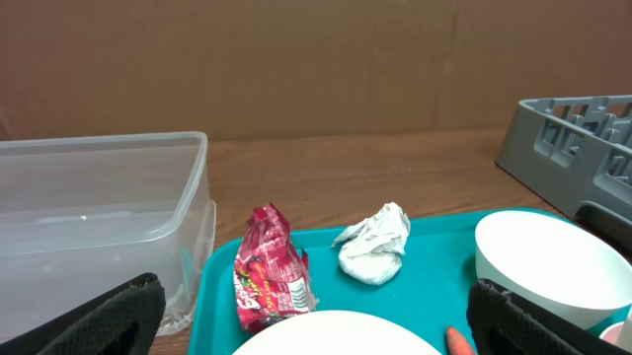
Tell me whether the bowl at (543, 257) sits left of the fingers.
No
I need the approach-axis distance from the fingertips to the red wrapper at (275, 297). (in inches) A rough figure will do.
5 in
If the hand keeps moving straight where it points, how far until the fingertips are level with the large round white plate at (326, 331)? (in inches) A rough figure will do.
4 in
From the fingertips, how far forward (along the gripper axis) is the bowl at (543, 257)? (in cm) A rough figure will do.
17 cm
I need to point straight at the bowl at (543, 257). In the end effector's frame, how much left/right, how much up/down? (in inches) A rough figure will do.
Right: 9 in and down: 5 in
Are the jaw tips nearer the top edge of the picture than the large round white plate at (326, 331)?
Yes
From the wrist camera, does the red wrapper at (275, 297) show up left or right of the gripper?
Left
